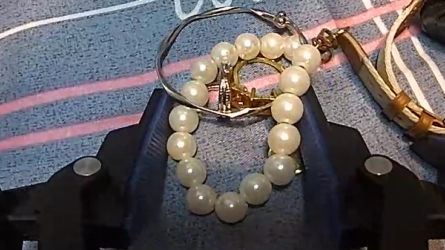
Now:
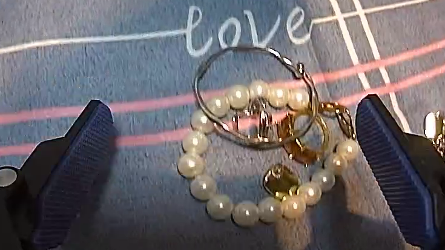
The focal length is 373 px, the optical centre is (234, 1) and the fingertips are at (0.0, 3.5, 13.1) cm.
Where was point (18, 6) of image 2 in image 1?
out of view
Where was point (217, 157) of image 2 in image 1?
[210, 132]
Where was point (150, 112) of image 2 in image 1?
[142, 86]
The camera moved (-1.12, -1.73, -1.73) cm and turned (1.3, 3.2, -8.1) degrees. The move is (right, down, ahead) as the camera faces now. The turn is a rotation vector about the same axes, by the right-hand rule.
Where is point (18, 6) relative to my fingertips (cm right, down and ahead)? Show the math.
Match in image 1: out of view, so can't triangulate
Depth ~ 15.9 cm
Right of the camera ~ -10.5 cm
Down from the camera ~ 0.2 cm
From the fingertips = (right, down, depth) - fingertips = (-10.5, 0.2, 15.9) - (0.0, 3.5, 13.1) = (-10.5, -3.3, 2.8) cm
Between the fingers? no
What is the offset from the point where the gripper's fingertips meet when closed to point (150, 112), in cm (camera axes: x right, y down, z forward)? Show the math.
Match in image 1: (142, 86)
Lens distortion: small
With the camera's turn undone = (142, 86) rotated by (-1.3, -3.2, 8.1) degrees = (107, 81)
Disparity in x = 107 - 150 = -43 px
Pixels from centre = 107 - 234 = -127 px
Depth = (focal length * move right - pixels from centre * move ahead) / disparity = (373 * (-1.12) - (-127) * (-1.73)) / (-43) = (-417.76 - 219.71) / (-43) = -637.47 / (-43) = 14.8 cm
Right of the camera ~ -3.5 cm
Down from the camera ~ 4.6 cm
From the fingertips = (right, down, depth) - fingertips = (-3.5, 4.6, 14.8) - (0.0, 3.5, 13.1) = (-3.5, 1.1, 1.7) cm
Between the fingers? maybe
